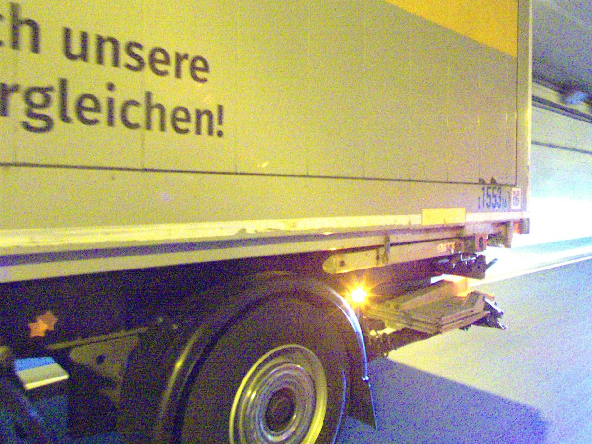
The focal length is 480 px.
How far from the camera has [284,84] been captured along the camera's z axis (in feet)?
6.41

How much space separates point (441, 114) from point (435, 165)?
315 millimetres

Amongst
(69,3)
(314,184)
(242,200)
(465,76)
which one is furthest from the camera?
(465,76)

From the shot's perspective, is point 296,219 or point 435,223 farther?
point 435,223

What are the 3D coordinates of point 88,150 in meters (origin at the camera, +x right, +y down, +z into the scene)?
(-0.65, -0.22, 1.47)

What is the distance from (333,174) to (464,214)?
4.17 ft

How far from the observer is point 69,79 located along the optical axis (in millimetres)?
1479

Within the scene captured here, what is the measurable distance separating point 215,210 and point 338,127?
34.7 inches

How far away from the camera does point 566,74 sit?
12.9 meters

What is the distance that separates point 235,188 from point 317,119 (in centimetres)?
63

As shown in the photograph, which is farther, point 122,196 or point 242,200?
point 242,200

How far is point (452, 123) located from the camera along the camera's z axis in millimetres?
3048

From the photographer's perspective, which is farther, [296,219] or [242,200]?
[296,219]

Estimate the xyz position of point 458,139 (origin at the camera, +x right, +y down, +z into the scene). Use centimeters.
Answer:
(105, -52, 311)

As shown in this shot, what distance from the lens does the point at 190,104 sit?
5.64 ft

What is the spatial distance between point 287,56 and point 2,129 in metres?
1.25

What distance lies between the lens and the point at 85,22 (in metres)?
1.44

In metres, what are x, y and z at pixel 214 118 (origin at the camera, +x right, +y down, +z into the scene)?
(-0.31, -0.38, 1.77)

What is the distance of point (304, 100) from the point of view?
7.19ft

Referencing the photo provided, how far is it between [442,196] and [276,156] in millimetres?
1413

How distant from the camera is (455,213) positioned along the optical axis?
10.2ft

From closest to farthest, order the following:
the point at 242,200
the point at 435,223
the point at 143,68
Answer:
the point at 143,68 < the point at 242,200 < the point at 435,223

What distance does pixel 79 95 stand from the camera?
5.32 feet
